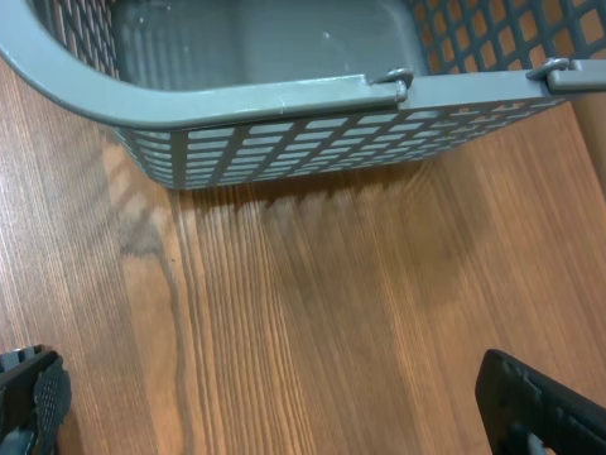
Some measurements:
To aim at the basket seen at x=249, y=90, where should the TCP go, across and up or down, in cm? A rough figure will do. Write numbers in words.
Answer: one centimetre to the left and five centimetres up
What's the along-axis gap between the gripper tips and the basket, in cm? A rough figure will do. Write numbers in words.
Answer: eleven centimetres
